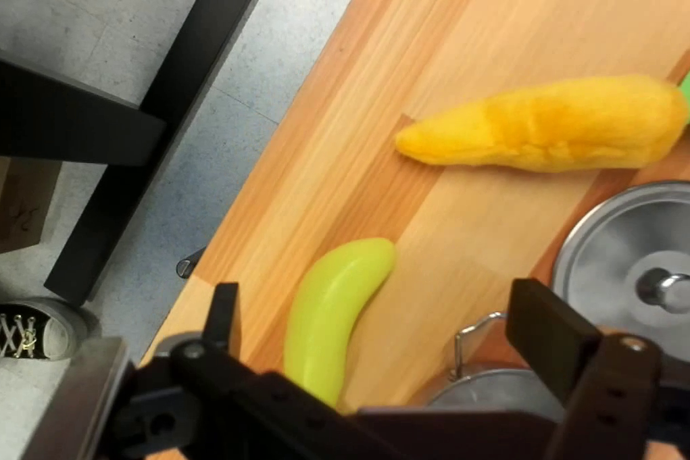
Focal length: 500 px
gripper opening for the orange-yellow plush carrot at (543, 125): 3.4cm
depth order the banana plush toy at (326, 317) vs the orange-yellow plush carrot at (543, 125) - farther: the banana plush toy
distance between the banana plush toy at (326, 317) and the orange-yellow plush carrot at (543, 125): 11.8cm
